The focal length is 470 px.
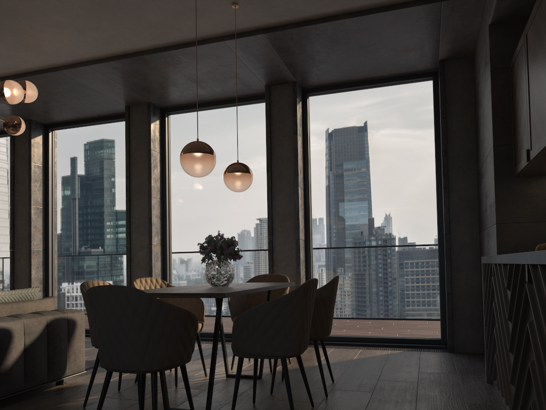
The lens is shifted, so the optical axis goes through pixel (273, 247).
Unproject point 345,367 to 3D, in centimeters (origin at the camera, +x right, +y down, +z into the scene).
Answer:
(64, 106, 420)

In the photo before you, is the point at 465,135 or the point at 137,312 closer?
the point at 137,312

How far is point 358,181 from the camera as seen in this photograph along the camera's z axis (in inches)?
213

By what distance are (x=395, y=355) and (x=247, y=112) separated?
338 centimetres

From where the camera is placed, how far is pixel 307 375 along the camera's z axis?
3.92 meters

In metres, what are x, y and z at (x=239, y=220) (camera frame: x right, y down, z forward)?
(-0.42, -0.34, 5.86)

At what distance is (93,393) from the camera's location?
11.4 feet

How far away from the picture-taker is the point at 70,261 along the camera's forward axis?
261 inches

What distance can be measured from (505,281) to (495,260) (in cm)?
34

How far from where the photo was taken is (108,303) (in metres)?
2.37

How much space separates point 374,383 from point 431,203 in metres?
2.37

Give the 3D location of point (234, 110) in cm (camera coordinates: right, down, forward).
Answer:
(-48, -173, 592)

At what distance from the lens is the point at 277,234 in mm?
5415

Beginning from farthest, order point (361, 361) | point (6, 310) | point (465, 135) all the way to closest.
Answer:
1. point (465, 135)
2. point (361, 361)
3. point (6, 310)

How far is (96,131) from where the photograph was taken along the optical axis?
656 centimetres

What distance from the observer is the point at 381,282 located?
530 centimetres

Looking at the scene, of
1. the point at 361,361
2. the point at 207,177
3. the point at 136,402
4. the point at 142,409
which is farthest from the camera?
the point at 207,177

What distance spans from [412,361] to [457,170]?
6.52 feet

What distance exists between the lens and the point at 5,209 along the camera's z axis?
23.1 feet

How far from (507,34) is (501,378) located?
8.45ft

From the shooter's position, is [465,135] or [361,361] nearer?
[361,361]

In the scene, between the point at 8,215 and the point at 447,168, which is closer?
the point at 447,168

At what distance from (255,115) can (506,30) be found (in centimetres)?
298
